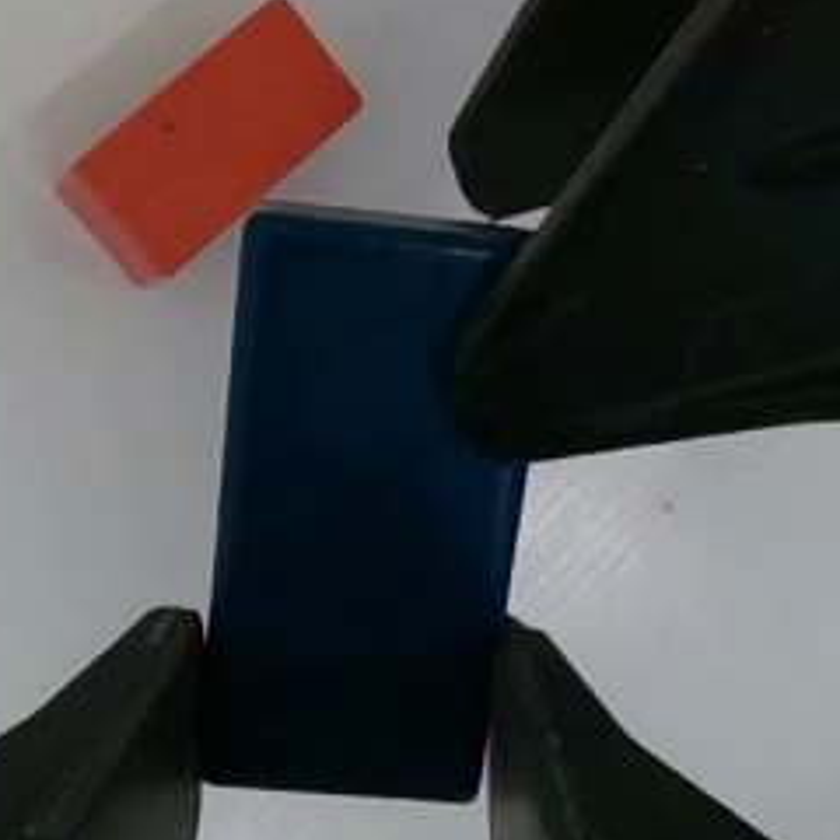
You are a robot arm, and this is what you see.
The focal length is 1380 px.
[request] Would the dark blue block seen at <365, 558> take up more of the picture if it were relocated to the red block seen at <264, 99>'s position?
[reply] No
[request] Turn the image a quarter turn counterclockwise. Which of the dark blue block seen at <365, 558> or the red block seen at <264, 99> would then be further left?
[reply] The red block
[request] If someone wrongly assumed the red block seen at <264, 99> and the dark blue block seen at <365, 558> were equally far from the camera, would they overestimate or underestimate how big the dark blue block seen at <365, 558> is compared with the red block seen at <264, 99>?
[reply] Overestimate
